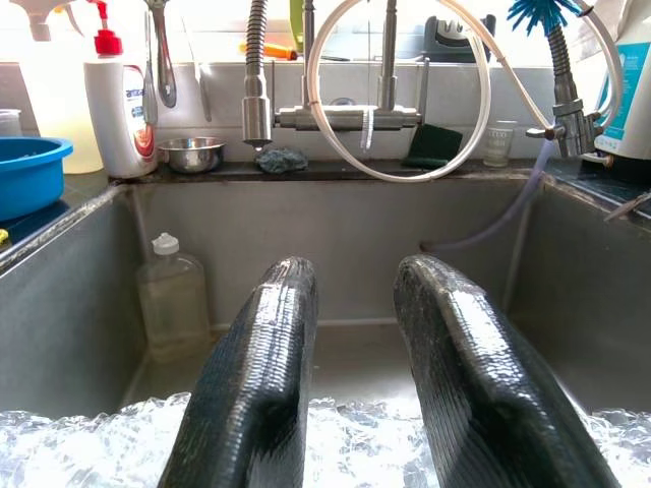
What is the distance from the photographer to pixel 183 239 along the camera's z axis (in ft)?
1.76

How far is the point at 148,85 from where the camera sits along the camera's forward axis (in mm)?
492

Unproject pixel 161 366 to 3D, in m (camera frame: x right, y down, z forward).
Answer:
(-0.218, 0.162, 0.519)

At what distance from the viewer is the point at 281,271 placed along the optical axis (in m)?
0.09

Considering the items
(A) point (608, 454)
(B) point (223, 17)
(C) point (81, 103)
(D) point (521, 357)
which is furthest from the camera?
(B) point (223, 17)

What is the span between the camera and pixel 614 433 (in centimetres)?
12.8

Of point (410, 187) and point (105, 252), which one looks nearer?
point (105, 252)

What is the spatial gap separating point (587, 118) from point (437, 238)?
0.757 ft

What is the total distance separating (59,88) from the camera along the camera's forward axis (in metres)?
0.47

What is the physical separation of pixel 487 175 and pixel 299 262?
0.49m

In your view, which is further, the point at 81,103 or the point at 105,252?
the point at 81,103

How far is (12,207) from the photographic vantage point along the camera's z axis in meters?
0.35

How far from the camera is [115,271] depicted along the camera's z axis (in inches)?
17.47

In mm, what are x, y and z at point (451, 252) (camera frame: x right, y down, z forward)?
(172, 16, 572)

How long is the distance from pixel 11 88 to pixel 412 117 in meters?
0.50

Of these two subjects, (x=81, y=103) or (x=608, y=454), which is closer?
(x=608, y=454)

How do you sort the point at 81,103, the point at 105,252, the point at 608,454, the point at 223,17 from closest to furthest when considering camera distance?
the point at 608,454, the point at 105,252, the point at 81,103, the point at 223,17

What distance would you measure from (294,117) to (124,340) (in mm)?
331

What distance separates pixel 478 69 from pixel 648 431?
51.3 centimetres

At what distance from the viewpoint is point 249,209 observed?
0.53 m

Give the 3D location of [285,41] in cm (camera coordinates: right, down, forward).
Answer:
(-5.9, -26.6, 53.6)

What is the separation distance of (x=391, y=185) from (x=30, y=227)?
390 millimetres

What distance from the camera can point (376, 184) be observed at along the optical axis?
52.7 centimetres
